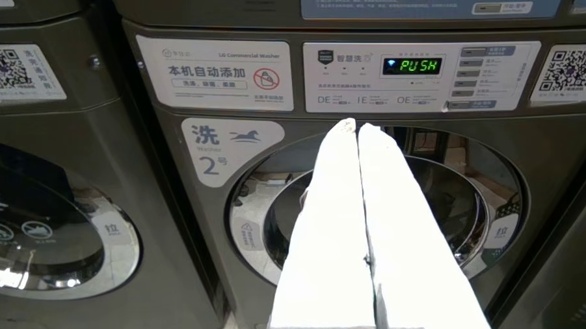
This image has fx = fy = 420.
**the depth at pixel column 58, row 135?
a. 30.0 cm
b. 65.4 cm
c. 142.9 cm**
b

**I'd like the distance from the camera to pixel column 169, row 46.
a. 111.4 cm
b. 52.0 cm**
b

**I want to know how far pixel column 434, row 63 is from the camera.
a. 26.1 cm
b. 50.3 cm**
b

